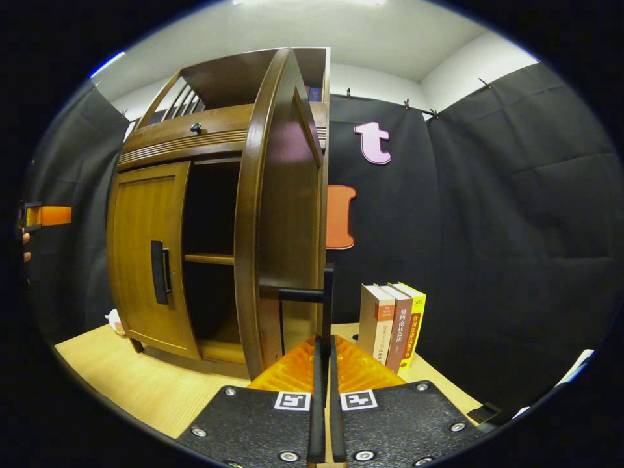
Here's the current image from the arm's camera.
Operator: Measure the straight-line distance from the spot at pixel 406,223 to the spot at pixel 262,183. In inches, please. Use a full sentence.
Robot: The distance from the spot at pixel 406,223 to the spot at pixel 262,183 is 40.5 in.
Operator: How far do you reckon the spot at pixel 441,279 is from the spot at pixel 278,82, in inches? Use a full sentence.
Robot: Going straight from the spot at pixel 441,279 to the spot at pixel 278,82 covers 48.2 in.
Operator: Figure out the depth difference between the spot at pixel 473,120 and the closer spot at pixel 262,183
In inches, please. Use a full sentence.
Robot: From the camera, the spot at pixel 473,120 is more distant than the spot at pixel 262,183 by 23.6 in.
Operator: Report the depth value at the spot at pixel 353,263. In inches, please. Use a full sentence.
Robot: Along the camera's viewing axis, the spot at pixel 353,263 is 39.6 in out.
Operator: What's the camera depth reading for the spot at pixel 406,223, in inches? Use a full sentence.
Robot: Along the camera's viewing axis, the spot at pixel 406,223 is 39.9 in out.
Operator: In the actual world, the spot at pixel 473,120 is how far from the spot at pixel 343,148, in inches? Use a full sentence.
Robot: Between the spot at pixel 473,120 and the spot at pixel 343,148, the distance is 32.0 in.
